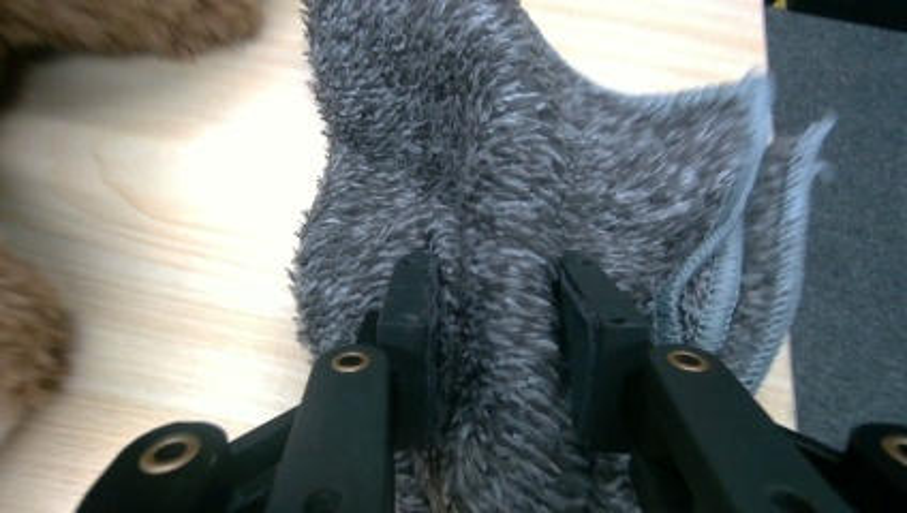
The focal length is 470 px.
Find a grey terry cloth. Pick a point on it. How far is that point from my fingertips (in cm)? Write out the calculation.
Where the fingertips would meet: pixel (488, 283), depth: about 11.2 cm
Grey terry cloth: pixel (501, 165), depth: about 10.2 cm
Forward = object depth - fingertip depth = 10.2 - 11.2 = -1.0 cm
Right of the fingertips: about 0.2 cm
Down from the fingertips: about -2.6 cm
Distance = sqrt(forward^2 + right^2 + down^2) = sqrt((-1.0)^2 + 0.2^2 + (-2.6)^2) = 2.8 cm
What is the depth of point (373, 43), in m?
0.14
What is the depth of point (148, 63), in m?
0.16
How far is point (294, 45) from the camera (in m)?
0.16
